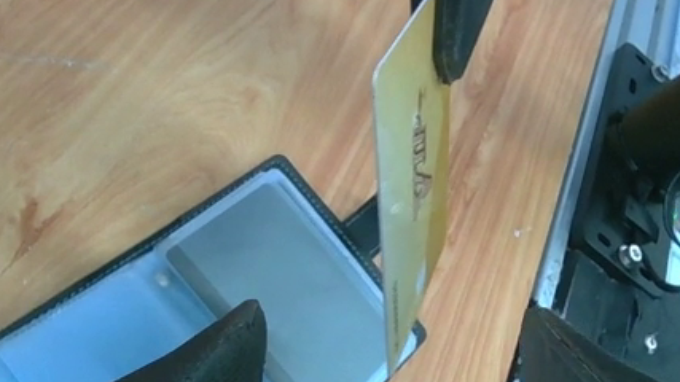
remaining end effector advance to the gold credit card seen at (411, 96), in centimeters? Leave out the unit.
2.8

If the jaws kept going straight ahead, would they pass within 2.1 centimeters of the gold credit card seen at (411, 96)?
No.

